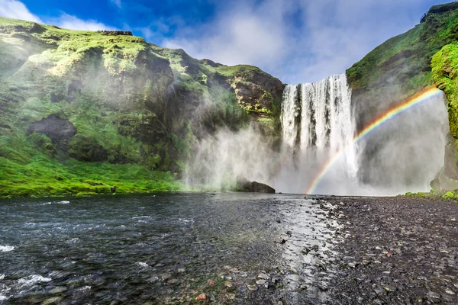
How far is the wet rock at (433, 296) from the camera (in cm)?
585.2
